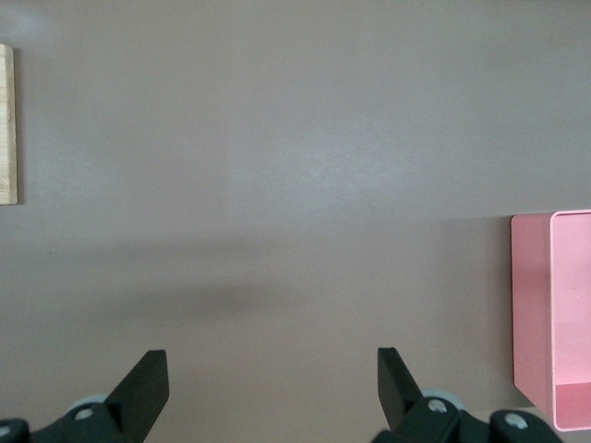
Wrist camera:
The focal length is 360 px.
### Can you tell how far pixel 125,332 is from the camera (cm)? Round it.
It's about 57 cm away.

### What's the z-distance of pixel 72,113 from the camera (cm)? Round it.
Roughly 55 cm.

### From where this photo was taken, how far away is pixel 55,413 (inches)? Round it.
Roughly 22 in from the viewpoint.

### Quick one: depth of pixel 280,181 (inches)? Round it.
22 in.

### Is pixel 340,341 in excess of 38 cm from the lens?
yes

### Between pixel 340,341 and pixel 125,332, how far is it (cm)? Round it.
They're about 35 cm apart.

